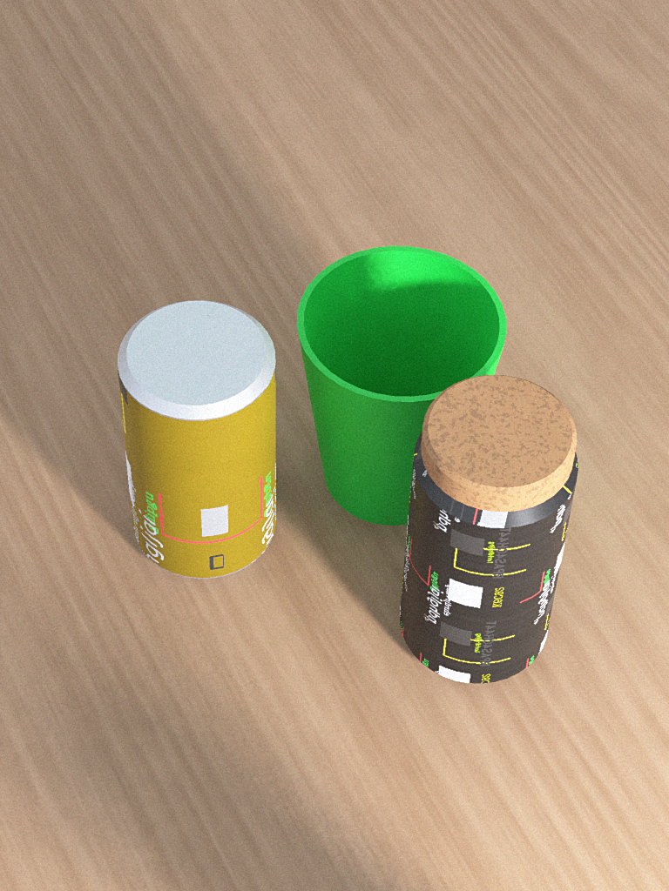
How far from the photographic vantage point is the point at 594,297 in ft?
3.351

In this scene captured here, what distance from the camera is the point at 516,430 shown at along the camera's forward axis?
0.784m

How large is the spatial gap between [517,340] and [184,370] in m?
0.236

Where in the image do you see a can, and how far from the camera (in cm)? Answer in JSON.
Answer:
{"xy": [199, 437], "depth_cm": 82.2}

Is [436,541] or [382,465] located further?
[382,465]

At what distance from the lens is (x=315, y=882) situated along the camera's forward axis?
0.815 meters

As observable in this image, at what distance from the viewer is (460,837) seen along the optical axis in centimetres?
82.9

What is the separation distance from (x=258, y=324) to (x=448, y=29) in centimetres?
37.4

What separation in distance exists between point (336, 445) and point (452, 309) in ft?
0.271

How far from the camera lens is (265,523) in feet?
2.942

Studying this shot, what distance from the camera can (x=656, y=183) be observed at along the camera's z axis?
107.5cm

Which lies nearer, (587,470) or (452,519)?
(452,519)

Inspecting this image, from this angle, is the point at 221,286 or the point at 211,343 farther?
the point at 221,286

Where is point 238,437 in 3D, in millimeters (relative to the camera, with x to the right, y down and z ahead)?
(-40, -3, 830)

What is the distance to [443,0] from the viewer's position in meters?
1.166

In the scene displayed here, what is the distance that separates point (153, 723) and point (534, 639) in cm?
16.8

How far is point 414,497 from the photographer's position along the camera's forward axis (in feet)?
2.642

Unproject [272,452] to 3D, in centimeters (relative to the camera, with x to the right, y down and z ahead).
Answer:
(-2.7, 0.3, 86.8)
